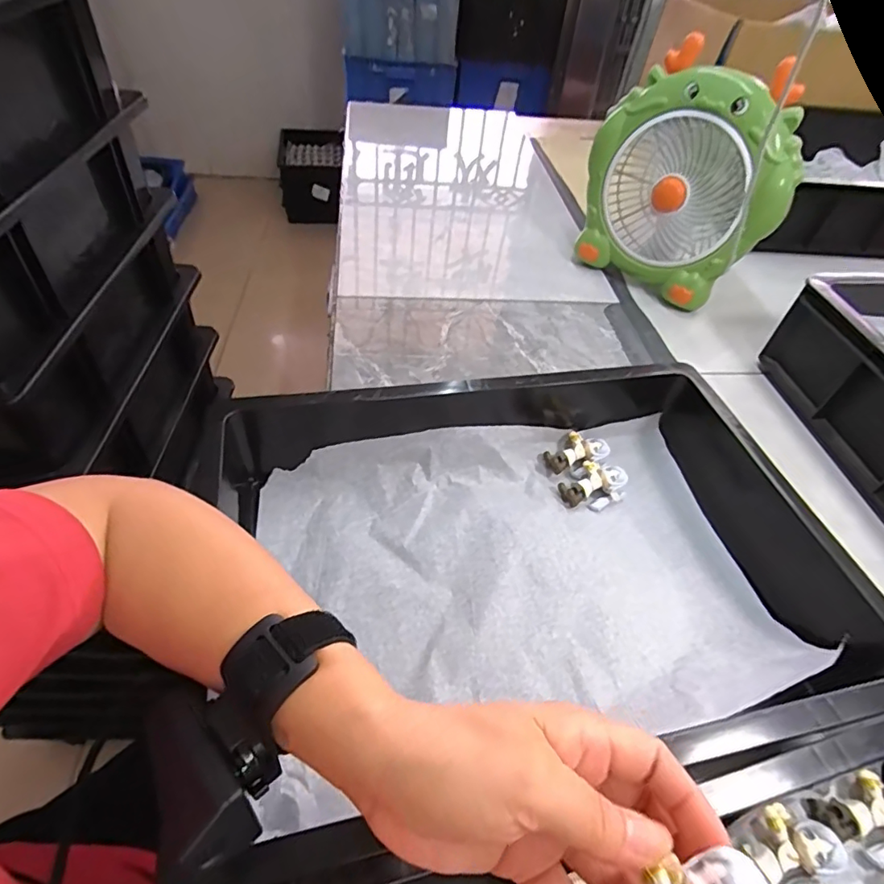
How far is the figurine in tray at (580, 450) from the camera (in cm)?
51.5
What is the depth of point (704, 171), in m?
0.638
